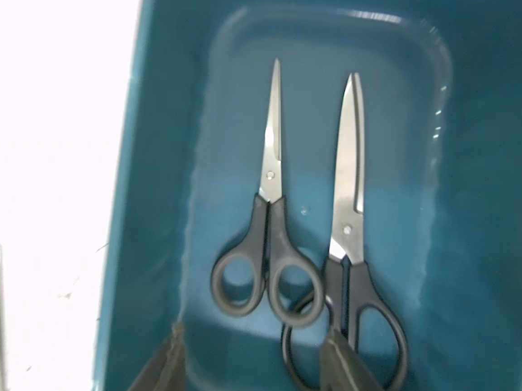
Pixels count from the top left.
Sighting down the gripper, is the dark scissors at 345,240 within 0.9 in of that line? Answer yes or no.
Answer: No
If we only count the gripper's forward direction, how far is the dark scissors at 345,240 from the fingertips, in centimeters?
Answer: 7.3 cm from the fingertips.
